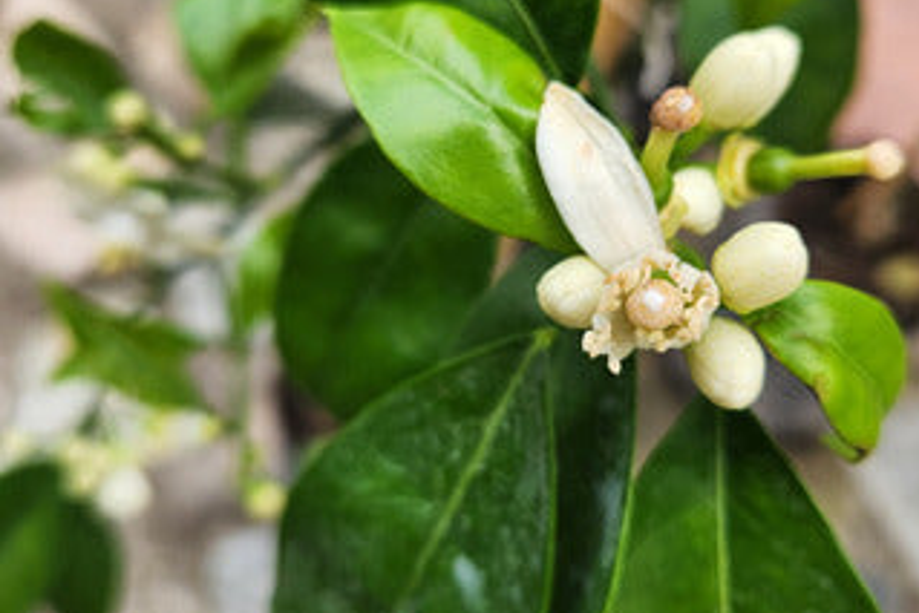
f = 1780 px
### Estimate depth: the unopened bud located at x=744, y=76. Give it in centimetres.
roughly 21.7 centimetres

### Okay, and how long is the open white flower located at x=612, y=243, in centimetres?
roughly 3.2 centimetres

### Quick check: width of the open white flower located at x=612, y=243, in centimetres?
roughly 1.5 centimetres

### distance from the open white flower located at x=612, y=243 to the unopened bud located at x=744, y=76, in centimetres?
roughly 3.1 centimetres

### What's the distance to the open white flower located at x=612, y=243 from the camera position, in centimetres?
roughly 20.1 centimetres

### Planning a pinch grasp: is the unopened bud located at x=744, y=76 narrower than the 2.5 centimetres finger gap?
yes

